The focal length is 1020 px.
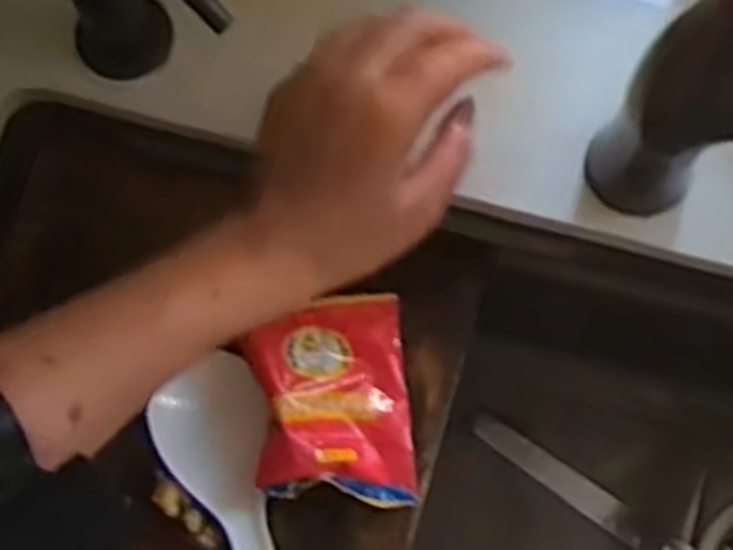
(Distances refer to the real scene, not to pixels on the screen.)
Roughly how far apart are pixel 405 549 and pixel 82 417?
0.632 ft

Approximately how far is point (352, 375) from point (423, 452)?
2.09 inches

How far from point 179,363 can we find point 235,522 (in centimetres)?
13.0

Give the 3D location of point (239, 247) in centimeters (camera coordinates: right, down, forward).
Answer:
(-5.0, -1.0, 40.6)

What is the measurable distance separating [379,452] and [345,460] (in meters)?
0.021

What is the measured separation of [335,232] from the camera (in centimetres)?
40.9

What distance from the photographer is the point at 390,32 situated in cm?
42.4

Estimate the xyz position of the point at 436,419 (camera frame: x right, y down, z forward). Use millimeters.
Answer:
(36, 75, 518)

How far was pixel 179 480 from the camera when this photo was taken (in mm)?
487

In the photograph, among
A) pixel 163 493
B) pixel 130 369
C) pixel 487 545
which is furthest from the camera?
pixel 487 545

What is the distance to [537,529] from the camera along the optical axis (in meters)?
0.981

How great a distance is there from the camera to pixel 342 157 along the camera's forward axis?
405 mm

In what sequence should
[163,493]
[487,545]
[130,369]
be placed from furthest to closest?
[487,545] > [163,493] > [130,369]

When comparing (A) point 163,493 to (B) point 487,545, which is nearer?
(A) point 163,493

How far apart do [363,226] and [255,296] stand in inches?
2.02

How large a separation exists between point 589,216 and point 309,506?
19.6cm

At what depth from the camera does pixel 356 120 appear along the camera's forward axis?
398 millimetres

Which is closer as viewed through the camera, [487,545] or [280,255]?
[280,255]

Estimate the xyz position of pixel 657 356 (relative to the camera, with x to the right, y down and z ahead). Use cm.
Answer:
(20.5, 5.8, 70.5)

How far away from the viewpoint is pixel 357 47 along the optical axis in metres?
0.422

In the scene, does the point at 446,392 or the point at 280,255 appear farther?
the point at 446,392

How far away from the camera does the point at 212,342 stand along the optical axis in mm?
404

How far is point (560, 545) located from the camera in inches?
38.31
